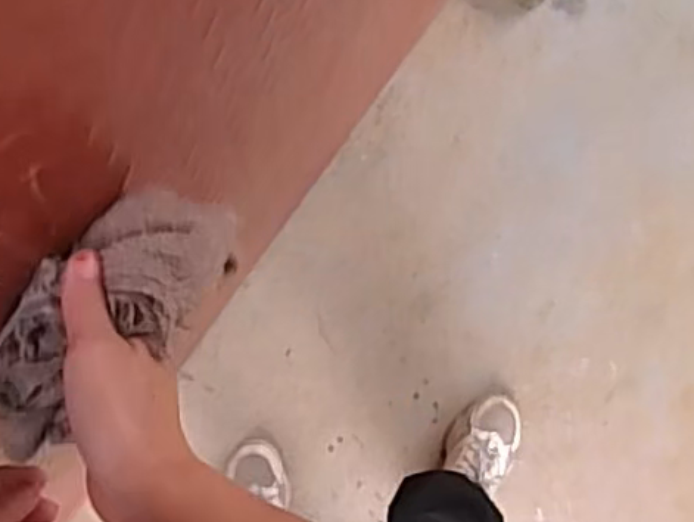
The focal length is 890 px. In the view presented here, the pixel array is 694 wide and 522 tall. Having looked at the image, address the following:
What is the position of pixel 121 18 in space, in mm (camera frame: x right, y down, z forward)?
(-88, -95, 351)

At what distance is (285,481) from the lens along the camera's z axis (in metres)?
1.298

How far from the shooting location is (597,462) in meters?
1.378

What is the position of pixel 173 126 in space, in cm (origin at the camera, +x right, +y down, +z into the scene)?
(-9.8, -7.6, 50.7)

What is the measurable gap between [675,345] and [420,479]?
483 millimetres

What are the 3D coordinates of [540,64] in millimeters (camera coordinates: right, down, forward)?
(313, -318, 1451)

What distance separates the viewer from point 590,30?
146.6 centimetres

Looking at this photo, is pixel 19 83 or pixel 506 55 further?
pixel 506 55

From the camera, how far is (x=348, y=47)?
1238 mm

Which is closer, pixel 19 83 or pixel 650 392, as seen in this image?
pixel 19 83

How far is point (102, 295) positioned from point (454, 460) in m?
0.998

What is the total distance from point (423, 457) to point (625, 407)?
0.331 meters

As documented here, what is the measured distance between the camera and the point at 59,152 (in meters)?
0.381

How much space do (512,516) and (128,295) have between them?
1062mm

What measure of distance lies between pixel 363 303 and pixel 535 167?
354 mm

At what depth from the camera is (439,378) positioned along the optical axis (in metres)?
1.375

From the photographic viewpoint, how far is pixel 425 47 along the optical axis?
4.693 feet

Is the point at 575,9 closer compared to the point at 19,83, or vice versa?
the point at 19,83

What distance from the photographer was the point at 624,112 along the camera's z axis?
1.462 metres

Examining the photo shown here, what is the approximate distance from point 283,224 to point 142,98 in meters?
0.940

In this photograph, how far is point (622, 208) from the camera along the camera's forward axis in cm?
143.1
